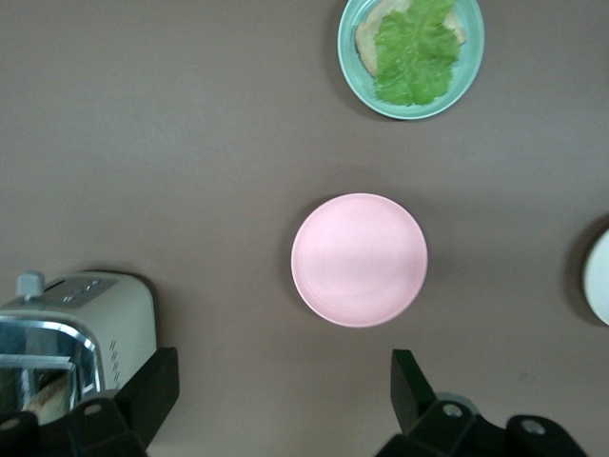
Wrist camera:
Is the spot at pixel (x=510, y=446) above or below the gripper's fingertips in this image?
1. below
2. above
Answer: 1
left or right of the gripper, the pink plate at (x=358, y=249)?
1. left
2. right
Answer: 2
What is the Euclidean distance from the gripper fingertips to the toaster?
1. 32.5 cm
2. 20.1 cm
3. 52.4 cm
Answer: 1
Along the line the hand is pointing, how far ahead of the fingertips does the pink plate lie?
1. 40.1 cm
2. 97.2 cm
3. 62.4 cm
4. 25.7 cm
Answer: 1
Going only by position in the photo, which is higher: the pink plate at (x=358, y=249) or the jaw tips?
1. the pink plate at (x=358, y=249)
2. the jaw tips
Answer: 1
